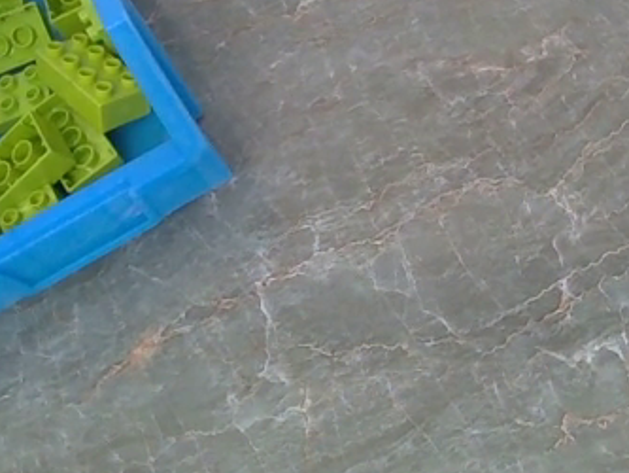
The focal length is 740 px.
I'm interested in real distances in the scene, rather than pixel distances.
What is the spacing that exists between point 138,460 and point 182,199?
0.118 metres

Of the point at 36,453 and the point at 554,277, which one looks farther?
the point at 36,453

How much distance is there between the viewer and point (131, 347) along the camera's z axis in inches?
14.34

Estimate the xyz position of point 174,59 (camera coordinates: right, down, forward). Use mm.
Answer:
(-81, -103, 427)

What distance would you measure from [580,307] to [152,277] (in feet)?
0.670

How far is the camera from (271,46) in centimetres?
41.3

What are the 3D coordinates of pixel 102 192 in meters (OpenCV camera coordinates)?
(-0.094, -0.020, 0.333)

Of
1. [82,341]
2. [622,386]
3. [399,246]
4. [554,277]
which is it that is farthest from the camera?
[82,341]

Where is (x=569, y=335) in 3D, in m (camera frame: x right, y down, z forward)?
(0.108, 0.042, 0.314)

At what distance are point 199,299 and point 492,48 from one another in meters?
0.197

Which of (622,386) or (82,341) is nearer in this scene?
(622,386)

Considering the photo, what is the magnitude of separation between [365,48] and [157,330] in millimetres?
182

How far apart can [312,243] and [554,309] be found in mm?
116

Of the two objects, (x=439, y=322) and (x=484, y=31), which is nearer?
(x=439, y=322)

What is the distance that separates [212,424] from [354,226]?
111 millimetres

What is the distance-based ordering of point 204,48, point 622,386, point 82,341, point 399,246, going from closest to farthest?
point 622,386 → point 399,246 → point 82,341 → point 204,48

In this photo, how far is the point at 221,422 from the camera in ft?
1.111

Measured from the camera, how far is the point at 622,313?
0.312 metres

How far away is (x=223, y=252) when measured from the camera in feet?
1.217

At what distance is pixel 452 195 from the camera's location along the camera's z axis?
0.352 m

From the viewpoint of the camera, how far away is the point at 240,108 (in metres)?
0.402

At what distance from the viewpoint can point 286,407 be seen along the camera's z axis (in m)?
0.334

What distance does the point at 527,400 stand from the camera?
1.015 feet
